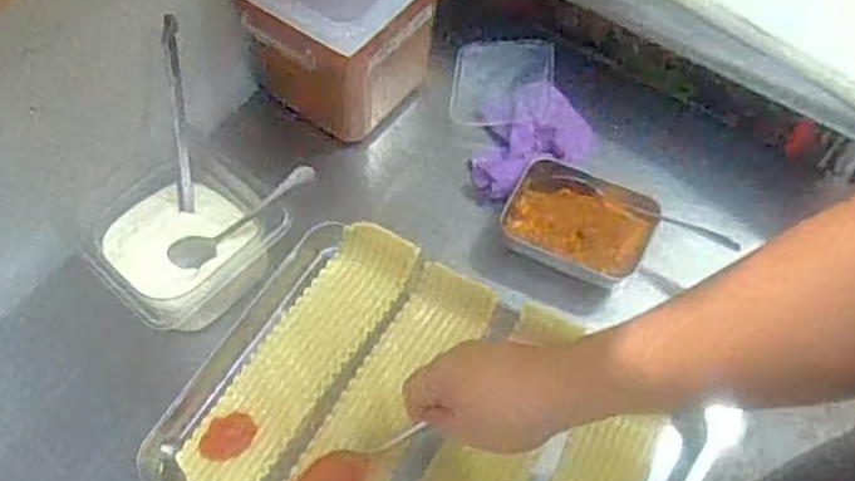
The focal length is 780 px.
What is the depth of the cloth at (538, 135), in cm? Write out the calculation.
Opposite edges: (469, 178), (587, 123)
Physical size across the line of sight ~ 13.8 cm
Size in pixels = sqrt((587 - 469)**2 + (178 - 123)**2) = 130 px
Distance = focal length * physical size / size in pixels = 780 * 13.8 / 130 = 82.8 cm
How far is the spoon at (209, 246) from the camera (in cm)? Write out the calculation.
Opposite edges: (170, 262), (315, 173)
Physical size across the line of sight ~ 15.8 cm
Size in pixels = sqrt((315 - 170)**2 + (262 - 173)**2) = 170 px
Distance = focal length * physical size / size in pixels = 780 * 15.8 / 170 = 72.5 cm
